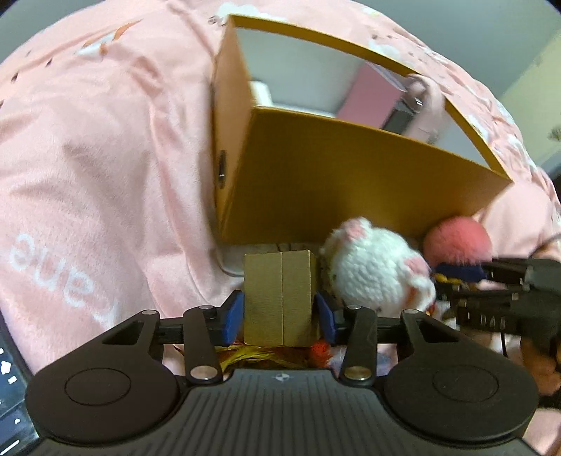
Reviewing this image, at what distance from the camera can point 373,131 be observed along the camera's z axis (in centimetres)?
12.2

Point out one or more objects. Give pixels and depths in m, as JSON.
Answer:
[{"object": "rumpled pink blanket", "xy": [105, 158], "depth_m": 0.127}, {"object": "bunny", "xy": [379, 267], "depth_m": 0.135}, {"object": "small brown cardboard box", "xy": [281, 295], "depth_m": 0.137}]

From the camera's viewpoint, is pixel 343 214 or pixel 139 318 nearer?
pixel 139 318

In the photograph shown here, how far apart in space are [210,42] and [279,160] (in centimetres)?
29.6

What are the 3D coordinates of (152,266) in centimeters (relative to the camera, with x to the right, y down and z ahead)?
(-9.0, 2.2, 16.6)

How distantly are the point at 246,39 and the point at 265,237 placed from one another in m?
0.222

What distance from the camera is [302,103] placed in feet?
1.062

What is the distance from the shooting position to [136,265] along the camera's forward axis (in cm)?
13.7

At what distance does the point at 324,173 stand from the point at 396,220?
0.339 feet

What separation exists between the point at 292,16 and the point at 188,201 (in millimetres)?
411

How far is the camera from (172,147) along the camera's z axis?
0.192 m

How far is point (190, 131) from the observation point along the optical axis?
206 millimetres

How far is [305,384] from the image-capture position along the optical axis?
57mm

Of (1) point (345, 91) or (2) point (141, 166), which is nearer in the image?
(2) point (141, 166)

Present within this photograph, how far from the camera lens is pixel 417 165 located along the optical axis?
0.150m

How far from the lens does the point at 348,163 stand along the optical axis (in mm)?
140

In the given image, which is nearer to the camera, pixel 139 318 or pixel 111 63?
pixel 139 318

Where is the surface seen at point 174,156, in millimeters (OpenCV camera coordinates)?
(-85, -63, 190)
